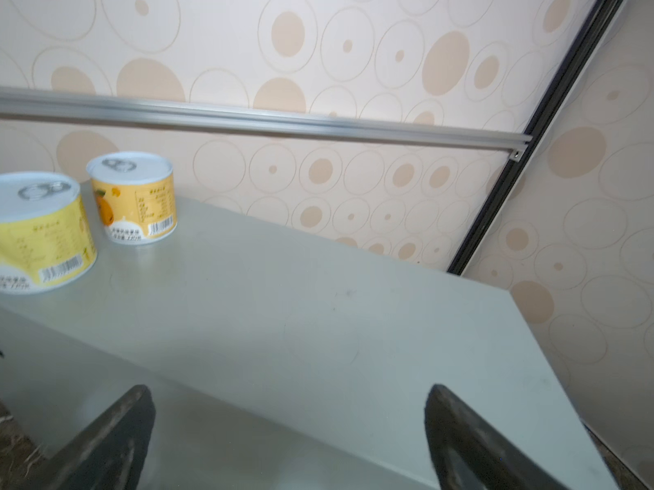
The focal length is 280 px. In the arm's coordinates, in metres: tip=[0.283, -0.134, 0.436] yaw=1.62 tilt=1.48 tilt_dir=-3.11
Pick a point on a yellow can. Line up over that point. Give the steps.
Yellow can: at (26, 229)
Where the gripper would land: below the image
Error right in the image ≈ -0.176 m
Error up in the image ≈ 0.116 m
Image right, in the arm's axes = (cos(yaw), sin(yaw)) = (cos(1.62), sin(1.62)) = (-0.049, 0.999)
Image up, in the arm's axes = (-sin(yaw), cos(yaw)) = (-0.999, -0.049)
Move = error right × image right + error up × image up = -0.176 × (-0.049, 0.999) + 0.116 × (-0.999, -0.049) = (-0.107, -0.182) m
Target = tip + move = (0.283, -0.134) + (-0.107, -0.182) = (0.176, -0.316) m
Length of the move = √((-0.107)² + (-0.182)²) = 0.211 m
Lined up to begin with (within 0.02 m)? 0.211 ≥ 0.02, so no
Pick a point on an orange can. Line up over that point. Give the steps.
Orange can: at (134, 199)
Where the gripper would land: below the image
Error right in the image ≈ -0.135 m
Error up in the image ≈ 0.186 m
Image right, in the arm's axes = (cos(yaw), sin(yaw)) = (cos(1.62), sin(1.62)) = (-0.049, 0.999)
Image up, in the arm's axes = (-sin(yaw), cos(yaw)) = (-0.999, -0.049)
Move = error right × image right + error up × image up = -0.135 × (-0.049, 0.999) + 0.186 × (-0.999, -0.049) = (-0.179, -0.144) m
Target = tip + move = (0.283, -0.134) + (-0.179, -0.144) = (0.104, -0.278) m
Length of the move = √((-0.179)² + (-0.144)²) = 0.230 m
Lined up to begin with (within 0.02 m)? 0.230 ≥ 0.02, so no
